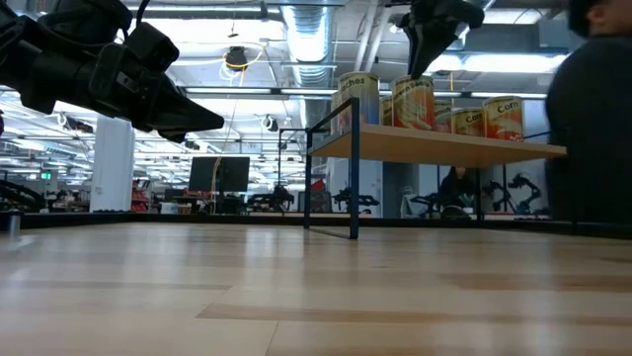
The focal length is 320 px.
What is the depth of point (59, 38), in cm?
36.1
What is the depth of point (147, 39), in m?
0.36
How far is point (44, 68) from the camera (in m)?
0.34
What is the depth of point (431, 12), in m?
0.41
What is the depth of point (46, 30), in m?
0.36
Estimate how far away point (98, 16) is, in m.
0.36
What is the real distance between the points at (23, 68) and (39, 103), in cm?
4.1
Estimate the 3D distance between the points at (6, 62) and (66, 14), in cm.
8.5
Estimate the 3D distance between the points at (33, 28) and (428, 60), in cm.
48.9
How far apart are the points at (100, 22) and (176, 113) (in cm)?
13.5
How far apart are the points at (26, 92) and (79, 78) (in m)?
0.07
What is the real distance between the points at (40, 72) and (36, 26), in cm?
5.4
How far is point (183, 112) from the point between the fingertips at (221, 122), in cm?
4.3
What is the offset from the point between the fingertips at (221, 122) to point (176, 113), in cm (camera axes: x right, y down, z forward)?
-4.7, -0.7, -1.6
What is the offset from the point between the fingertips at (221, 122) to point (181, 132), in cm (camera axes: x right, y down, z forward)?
-5.2, 1.0, 1.1
